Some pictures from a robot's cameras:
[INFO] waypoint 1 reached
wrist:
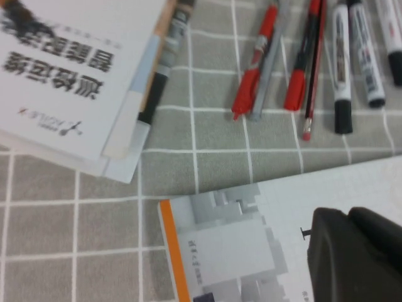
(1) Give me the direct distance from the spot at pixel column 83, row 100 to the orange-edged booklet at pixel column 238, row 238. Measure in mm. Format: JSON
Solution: {"value_mm": 161}
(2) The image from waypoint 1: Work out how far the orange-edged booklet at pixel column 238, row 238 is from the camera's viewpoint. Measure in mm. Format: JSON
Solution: {"value_mm": 294}
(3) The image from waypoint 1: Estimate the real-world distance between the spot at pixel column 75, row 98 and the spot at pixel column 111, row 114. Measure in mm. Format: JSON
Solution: {"value_mm": 30}
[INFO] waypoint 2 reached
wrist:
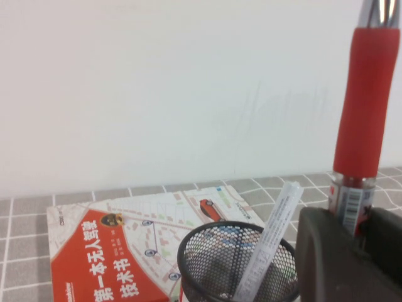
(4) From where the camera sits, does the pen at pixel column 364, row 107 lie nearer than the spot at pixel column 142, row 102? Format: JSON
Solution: {"value": true}
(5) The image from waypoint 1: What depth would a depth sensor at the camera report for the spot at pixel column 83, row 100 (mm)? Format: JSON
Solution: {"value_mm": 298}
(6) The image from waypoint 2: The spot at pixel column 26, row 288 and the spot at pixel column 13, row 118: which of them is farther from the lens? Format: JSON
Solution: {"value": "spot at pixel column 13, row 118"}
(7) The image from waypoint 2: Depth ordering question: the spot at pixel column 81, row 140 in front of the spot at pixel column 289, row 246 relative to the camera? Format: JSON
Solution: {"value": false}
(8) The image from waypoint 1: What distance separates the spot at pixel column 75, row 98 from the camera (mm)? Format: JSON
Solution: {"value_mm": 298}
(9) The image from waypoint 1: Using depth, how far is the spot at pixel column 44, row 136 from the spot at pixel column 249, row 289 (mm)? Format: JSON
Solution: {"value_mm": 190}
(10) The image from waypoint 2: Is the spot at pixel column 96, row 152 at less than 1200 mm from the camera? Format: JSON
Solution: {"value": true}
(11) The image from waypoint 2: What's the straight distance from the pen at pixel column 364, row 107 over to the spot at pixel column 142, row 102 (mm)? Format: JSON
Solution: {"value_mm": 418}
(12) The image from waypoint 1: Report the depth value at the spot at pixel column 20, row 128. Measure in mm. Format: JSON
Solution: {"value_mm": 284}
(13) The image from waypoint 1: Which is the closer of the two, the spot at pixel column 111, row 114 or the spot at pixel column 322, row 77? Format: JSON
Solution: {"value": "spot at pixel column 111, row 114"}
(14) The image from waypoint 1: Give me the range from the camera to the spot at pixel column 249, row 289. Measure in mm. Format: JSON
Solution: {"value_mm": 285}
